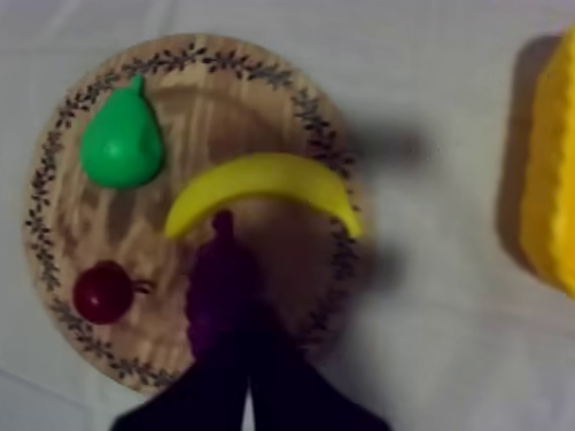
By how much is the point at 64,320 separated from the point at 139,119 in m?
0.192

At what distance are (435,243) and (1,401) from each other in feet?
1.485

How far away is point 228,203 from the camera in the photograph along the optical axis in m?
0.330

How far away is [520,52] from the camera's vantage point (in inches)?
13.49

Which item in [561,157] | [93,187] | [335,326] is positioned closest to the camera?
[561,157]

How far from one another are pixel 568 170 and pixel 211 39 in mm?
288

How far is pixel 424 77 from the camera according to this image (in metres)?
0.349

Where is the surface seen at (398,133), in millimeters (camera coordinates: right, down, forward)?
(90, -66, 348)

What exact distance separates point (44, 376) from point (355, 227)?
0.322m

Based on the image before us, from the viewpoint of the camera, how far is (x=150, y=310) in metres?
0.357

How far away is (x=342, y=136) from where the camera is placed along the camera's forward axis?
0.336 meters

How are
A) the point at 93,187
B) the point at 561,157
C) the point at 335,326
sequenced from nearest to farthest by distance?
the point at 561,157 < the point at 335,326 < the point at 93,187

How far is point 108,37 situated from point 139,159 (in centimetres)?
14.8

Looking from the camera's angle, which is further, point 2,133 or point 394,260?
point 2,133

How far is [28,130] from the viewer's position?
37.5 centimetres

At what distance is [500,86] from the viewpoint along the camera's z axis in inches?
13.51

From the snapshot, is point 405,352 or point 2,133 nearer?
point 405,352

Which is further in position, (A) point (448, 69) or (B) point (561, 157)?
(A) point (448, 69)

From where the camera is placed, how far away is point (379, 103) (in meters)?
0.350

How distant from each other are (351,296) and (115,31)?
31.7cm

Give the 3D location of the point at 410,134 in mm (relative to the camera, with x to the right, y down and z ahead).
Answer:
(99, -65, 347)

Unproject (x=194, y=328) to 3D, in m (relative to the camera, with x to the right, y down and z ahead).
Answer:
(-0.064, 0.079, 0.298)

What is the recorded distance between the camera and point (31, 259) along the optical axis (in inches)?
14.15
